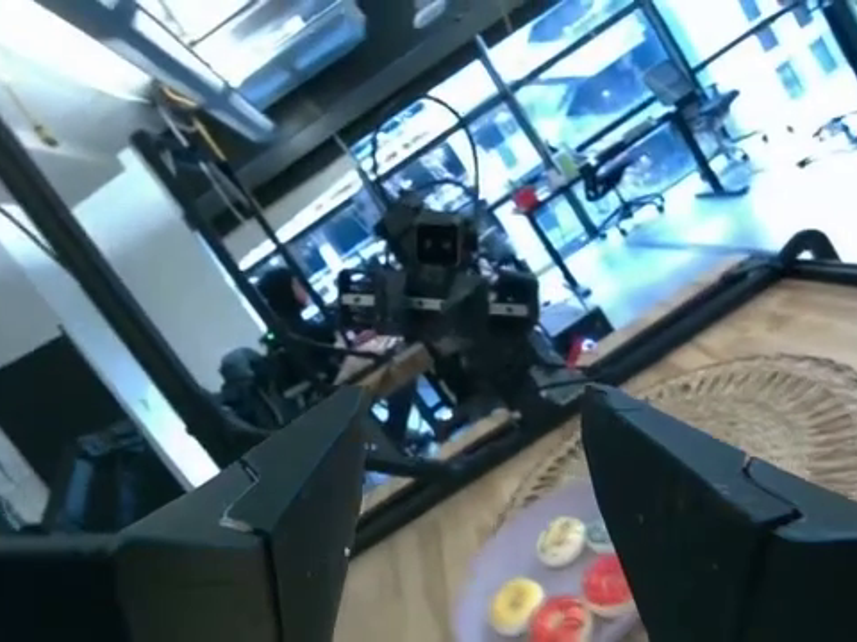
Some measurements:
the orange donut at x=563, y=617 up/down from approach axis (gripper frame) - 29.8 centimeters down
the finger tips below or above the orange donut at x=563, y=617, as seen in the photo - above
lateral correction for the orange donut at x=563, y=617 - 8.6 centimeters right
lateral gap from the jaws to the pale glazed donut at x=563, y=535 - 10.4 centimeters right
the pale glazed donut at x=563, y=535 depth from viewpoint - 50.5 centimeters
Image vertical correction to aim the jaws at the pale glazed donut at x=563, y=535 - down
